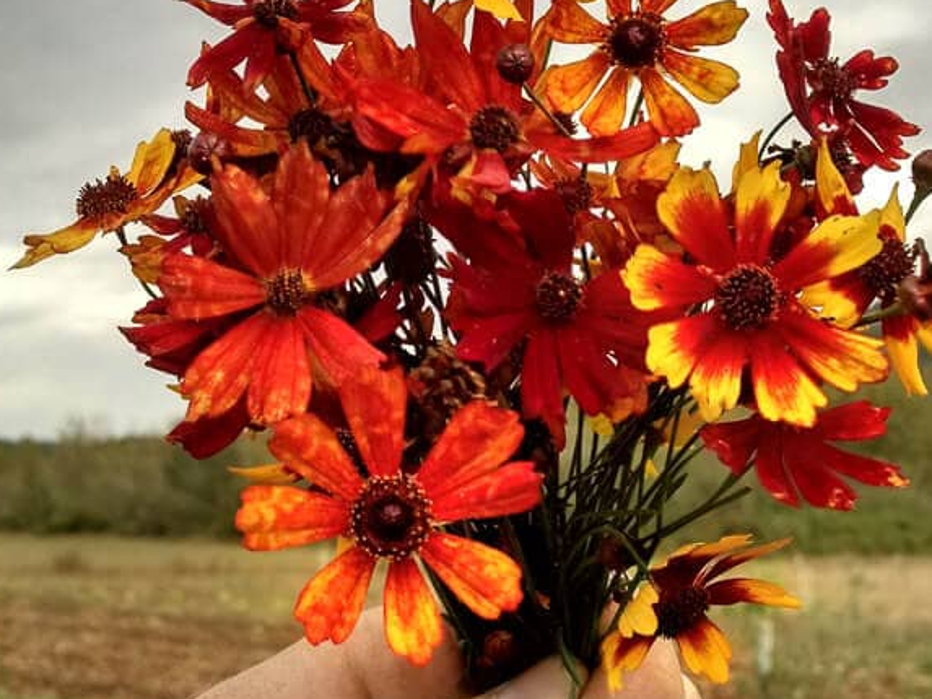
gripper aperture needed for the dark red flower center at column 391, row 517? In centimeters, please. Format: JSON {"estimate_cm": 1.3}
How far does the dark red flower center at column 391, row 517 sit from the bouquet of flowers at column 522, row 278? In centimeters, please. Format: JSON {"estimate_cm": 4.7}
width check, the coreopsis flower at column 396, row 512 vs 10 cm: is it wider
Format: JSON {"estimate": false}
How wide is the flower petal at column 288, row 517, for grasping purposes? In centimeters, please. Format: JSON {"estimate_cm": 1.0}
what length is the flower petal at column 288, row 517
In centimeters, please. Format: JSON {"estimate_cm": 1.8}
